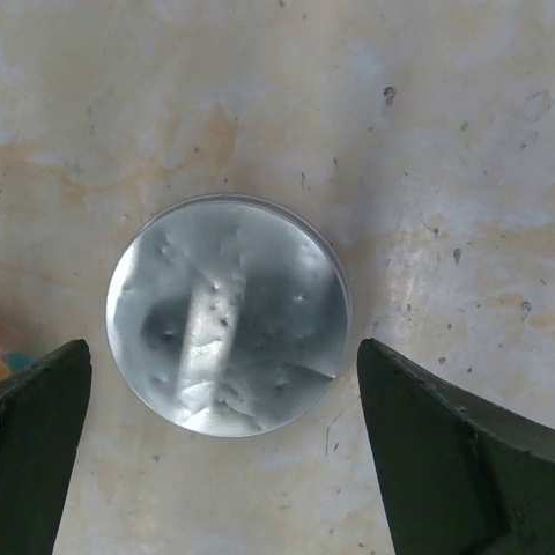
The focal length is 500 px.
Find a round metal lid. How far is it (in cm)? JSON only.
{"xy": [228, 317], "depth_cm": 16.4}
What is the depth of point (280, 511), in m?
0.193
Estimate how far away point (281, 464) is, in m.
0.188
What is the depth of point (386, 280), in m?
0.170
